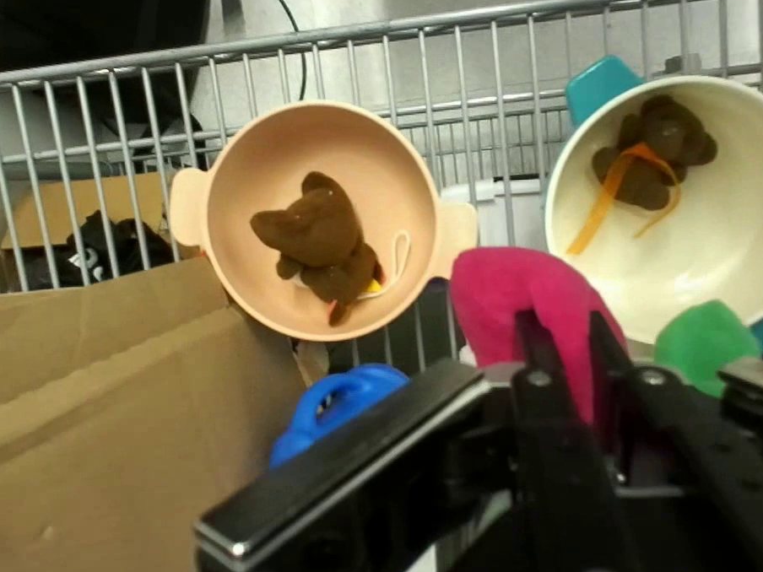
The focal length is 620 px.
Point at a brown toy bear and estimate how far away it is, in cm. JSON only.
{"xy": [310, 229], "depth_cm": 29.5}
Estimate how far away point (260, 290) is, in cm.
32.2
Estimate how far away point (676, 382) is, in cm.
12.6
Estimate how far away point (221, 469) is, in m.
0.27
